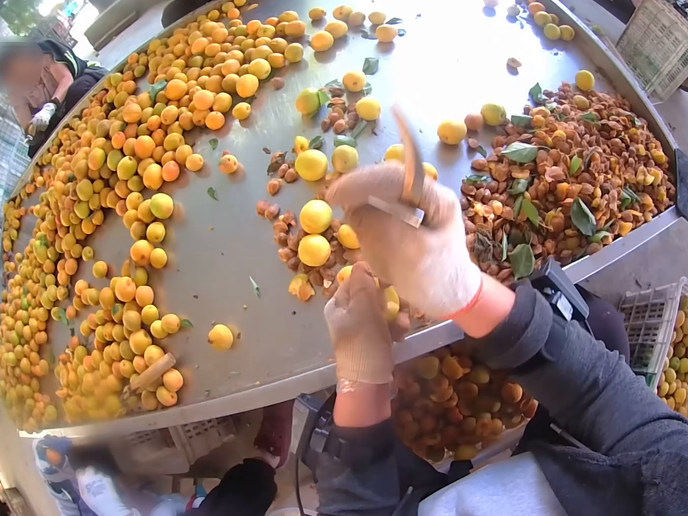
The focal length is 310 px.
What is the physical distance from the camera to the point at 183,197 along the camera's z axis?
20.67 inches

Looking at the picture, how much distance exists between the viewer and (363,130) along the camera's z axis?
1.582 feet

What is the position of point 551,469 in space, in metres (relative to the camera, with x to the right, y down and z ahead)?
(0.181, 0.194, 0.182)

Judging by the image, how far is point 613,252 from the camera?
316 millimetres

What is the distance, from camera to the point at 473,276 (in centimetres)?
21.7

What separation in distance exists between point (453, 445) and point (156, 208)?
2.323 feet

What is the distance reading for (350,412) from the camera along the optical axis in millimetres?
271

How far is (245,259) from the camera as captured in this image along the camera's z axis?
465mm

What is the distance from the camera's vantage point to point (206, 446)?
65.2 cm

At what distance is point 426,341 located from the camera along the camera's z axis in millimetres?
345

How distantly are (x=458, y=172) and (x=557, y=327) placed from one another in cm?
32.5

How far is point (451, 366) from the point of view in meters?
0.535

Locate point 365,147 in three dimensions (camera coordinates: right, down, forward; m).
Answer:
(0.033, -0.182, 0.485)

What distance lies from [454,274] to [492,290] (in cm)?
4.8

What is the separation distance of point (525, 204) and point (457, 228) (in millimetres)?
251

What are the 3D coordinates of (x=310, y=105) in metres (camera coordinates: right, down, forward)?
(-0.063, -0.257, 0.475)
